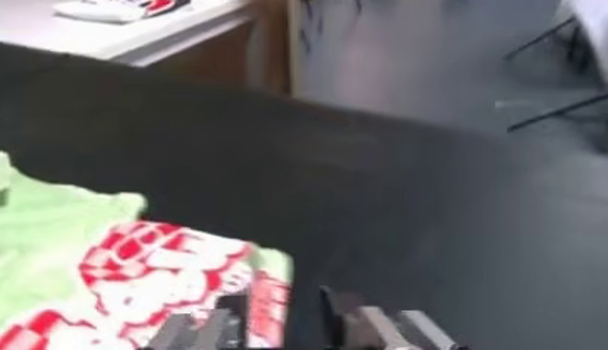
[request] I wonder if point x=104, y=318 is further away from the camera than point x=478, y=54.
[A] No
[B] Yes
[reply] A
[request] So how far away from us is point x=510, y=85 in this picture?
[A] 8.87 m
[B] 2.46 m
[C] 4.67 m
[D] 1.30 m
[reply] B
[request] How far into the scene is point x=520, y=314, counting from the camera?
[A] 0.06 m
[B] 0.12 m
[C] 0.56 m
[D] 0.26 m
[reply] D
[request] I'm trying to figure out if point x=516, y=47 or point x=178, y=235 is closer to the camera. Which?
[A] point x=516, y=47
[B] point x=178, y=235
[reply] B
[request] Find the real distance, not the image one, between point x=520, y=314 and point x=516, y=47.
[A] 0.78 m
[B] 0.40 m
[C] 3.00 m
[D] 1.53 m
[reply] C
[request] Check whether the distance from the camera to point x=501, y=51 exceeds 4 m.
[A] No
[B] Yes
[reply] A
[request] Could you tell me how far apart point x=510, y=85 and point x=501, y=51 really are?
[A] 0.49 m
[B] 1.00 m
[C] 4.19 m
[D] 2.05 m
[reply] A
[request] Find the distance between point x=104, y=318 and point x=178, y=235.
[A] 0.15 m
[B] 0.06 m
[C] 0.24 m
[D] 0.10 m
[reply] B
